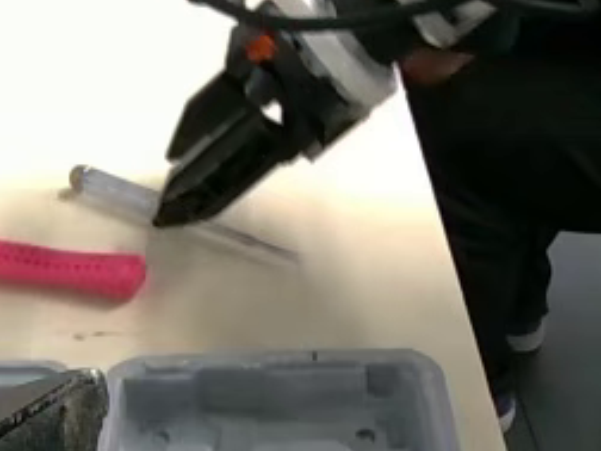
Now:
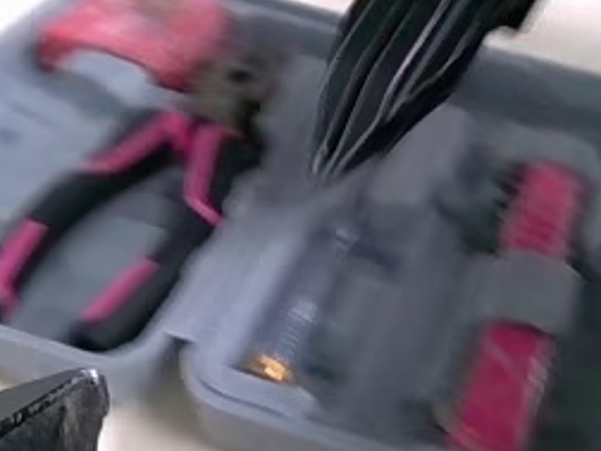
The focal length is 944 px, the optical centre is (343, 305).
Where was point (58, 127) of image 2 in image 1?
out of view
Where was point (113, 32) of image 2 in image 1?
out of view
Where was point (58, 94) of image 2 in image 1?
out of view
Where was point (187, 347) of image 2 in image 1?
out of view
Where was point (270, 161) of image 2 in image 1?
out of view
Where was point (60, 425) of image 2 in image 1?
on the gripper
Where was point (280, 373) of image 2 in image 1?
out of view
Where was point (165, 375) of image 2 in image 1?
out of view
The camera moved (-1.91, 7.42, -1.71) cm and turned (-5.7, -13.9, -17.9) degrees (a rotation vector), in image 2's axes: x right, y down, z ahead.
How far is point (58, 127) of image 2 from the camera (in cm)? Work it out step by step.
Same point in image 1: out of view, so can't triangulate
Depth: about 29.4 cm
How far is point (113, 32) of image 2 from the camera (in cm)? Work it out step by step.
Same point in image 1: out of view, so can't triangulate
Depth: about 32.7 cm
